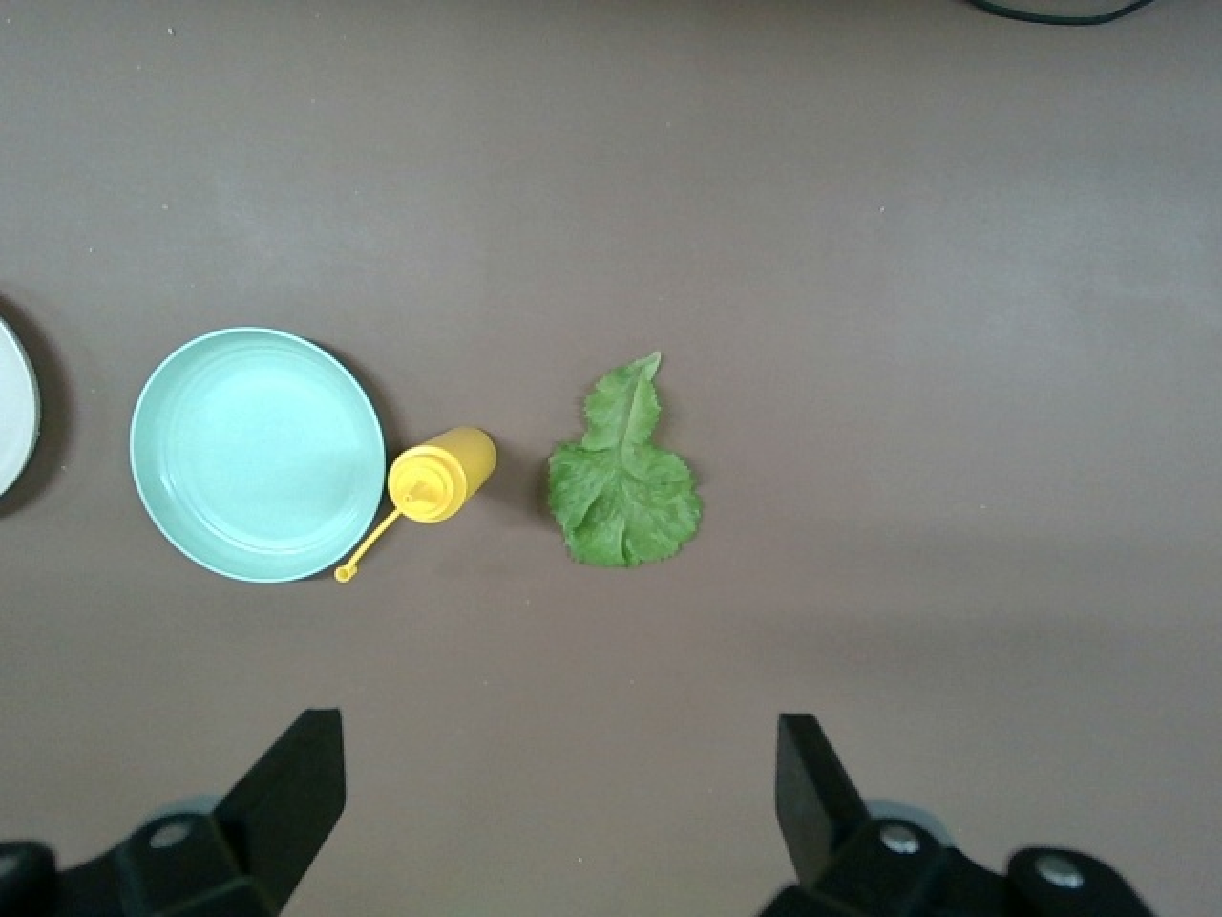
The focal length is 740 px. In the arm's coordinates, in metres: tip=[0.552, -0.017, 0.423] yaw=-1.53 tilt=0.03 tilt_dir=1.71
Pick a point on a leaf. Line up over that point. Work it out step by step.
Leaf: pixel (625, 505)
Where the gripper would land: (611, 476)
Gap right in the image ≈ 0.010 m
Gap up in the image ≈ -0.023 m
Image right, in the arm's axes = (cos(yaw), sin(yaw)) = (cos(-1.53), sin(-1.53)) = (0.041, -0.999)
Image up, in the arm's axes = (-sin(yaw), cos(yaw)) = (0.999, 0.041)
Move = gap right × image right + gap up × image up = 0.010 × (0.041, -0.999) + (-0.023) × (0.999, 0.041) = (-0.023, -0.011) m
New position = tip + move = (0.552, -0.017) + (-0.023, -0.011) = (0.529, -0.028) m
Distance to move = √((-0.023)² + (-0.011)²) = 0.025 m
Lined up already (within 0.02 m)? 0.025 ≥ 0.02, so no
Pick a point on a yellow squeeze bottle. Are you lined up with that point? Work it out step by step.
Yellow squeeze bottle: pixel (440, 472)
Where the gripper would land: (611, 476)
Gap right in the image ≈ -0.097 m
Gap up in the image ≈ 0.022 m
Image right, in the arm's axes = (cos(yaw), sin(yaw)) = (cos(-1.53), sin(-1.53)) = (0.041, -0.999)
Image up, in the arm's axes = (-sin(yaw), cos(yaw)) = (0.999, 0.041)
Move = gap right × image right + gap up × image up = -0.097 × (0.041, -0.999) + 0.022 × (0.999, 0.041) = (0.018, 0.098) m
New position = tip + move = (0.552, -0.017) + (0.018, 0.098) = (0.570, 0.081) m
Distance to move = √(0.018² + 0.098²) = 0.100 m
Lined up (within 0.02 m)? 0.100 ≥ 0.02, so no
